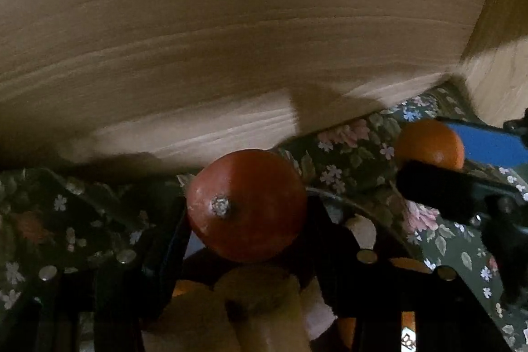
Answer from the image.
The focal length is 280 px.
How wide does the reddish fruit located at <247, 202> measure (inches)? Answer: 1.8 in
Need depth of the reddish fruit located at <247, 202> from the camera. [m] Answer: 0.098 m
